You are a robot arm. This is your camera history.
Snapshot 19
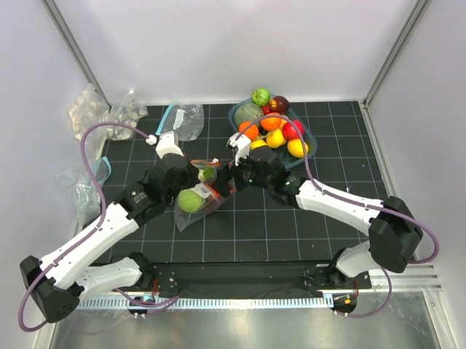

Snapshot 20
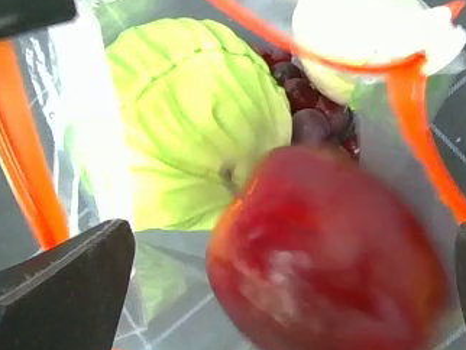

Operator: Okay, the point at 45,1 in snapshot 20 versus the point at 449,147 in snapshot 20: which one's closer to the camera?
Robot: The point at 45,1 in snapshot 20
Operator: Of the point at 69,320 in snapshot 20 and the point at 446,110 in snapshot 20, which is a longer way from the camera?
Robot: The point at 446,110 in snapshot 20
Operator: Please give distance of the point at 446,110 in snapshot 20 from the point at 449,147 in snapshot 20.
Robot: 0.022 m
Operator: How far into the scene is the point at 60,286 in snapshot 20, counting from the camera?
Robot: 0.110 m
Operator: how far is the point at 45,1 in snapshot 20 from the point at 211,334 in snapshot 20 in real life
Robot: 0.251 m
